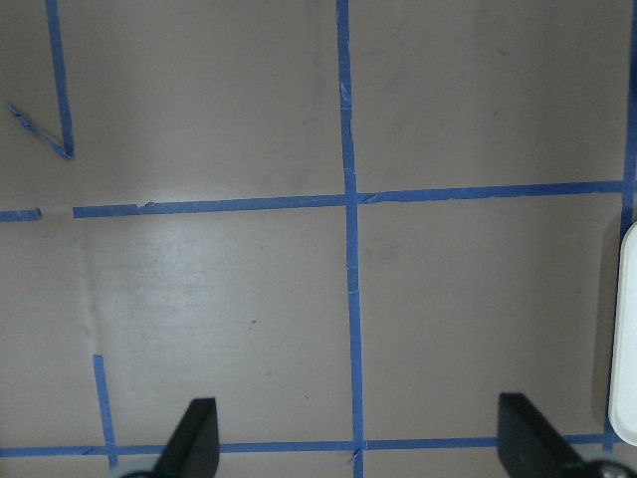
(1) distance camera the spot at pixel (x=576, y=434)
Write numbers in words.
Solution: Seventeen inches.
(2) Give an estimate of the distance between the spot at pixel (x=402, y=102) and the spot at pixel (x=147, y=288). Write numbers in words.
Solution: Eleven inches.
(3) What's nearer the camera in this picture, the spot at pixel (x=181, y=411) or the spot at pixel (x=402, y=102)?
Solution: The spot at pixel (x=402, y=102).
(4) I'd like to know the distance between the spot at pixel (x=217, y=357) and the spot at pixel (x=257, y=89). Write numbers in words.
Solution: Ten inches.
(5) camera to the spot at pixel (x=257, y=89) distance pls
Write numbers in words.
Solution: Fifteen inches.
(6) Can you tell how far the spot at pixel (x=217, y=357) is from the camera? Write numbers in words.
Solution: Seventeen inches.
(7) Determine whether the spot at pixel (x=147, y=288) is positioned at a distance of less than 26 inches from the camera. Return a boolean.
Solution: True
